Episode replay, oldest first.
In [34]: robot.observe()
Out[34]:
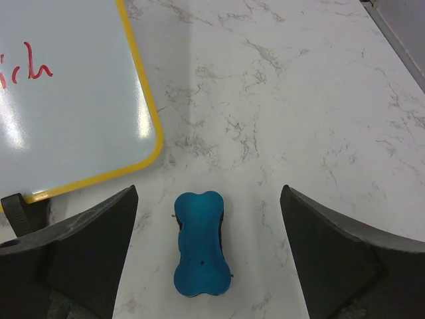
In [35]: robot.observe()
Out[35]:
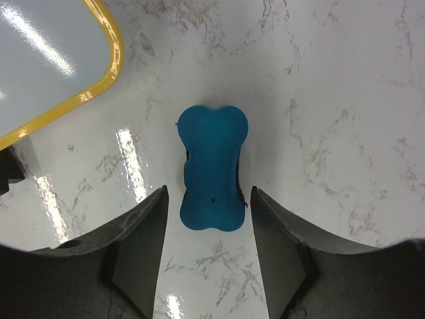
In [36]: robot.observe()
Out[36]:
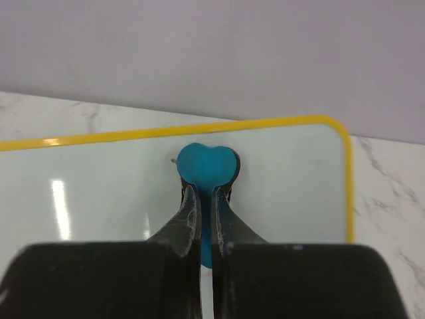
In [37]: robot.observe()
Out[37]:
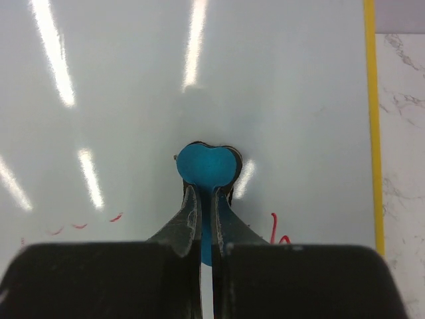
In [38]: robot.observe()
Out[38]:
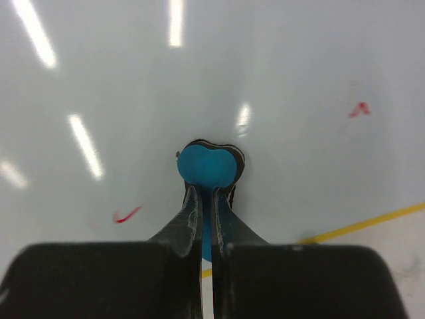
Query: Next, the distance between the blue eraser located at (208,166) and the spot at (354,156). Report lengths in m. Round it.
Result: 0.10
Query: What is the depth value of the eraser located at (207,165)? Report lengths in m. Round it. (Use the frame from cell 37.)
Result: 0.14
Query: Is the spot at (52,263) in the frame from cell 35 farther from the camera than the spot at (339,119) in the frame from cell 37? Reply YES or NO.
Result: NO
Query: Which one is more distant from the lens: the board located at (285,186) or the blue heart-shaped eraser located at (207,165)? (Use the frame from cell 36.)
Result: board
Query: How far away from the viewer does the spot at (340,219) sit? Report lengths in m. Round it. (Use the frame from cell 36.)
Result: 0.18
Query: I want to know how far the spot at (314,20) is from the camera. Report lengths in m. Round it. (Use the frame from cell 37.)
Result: 0.15
